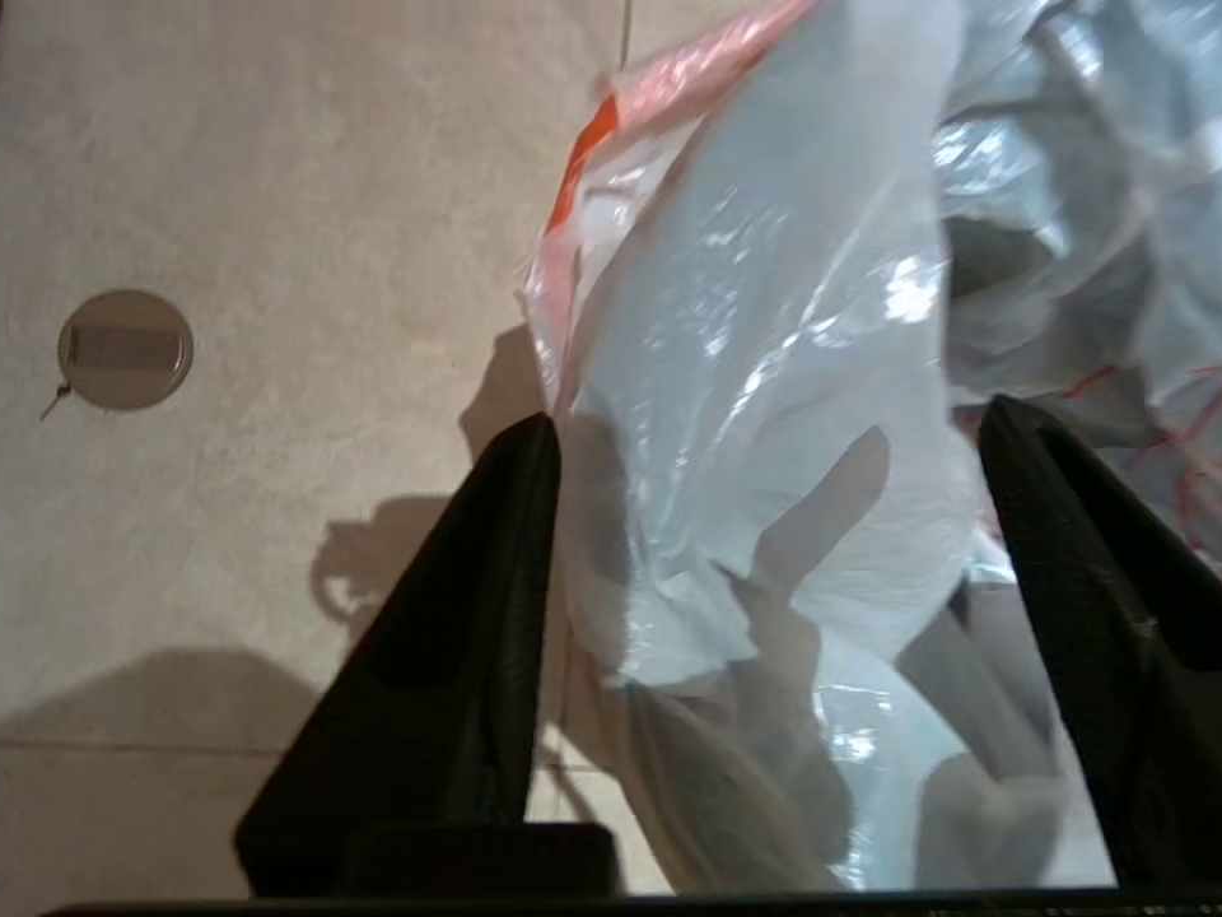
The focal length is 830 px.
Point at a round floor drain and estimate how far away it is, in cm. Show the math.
Pixel: (122, 349)
Endpoints: (59, 350), (191, 350)
Apparent size = 191 - 59 = 132 px
True size ≈ 6.0 cm
Depth = focal length * true size / apparent size = 830 * 6.0 / 132 = 37.7 cm
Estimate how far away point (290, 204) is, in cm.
41.8
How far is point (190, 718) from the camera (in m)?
0.38
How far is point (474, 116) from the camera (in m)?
0.44
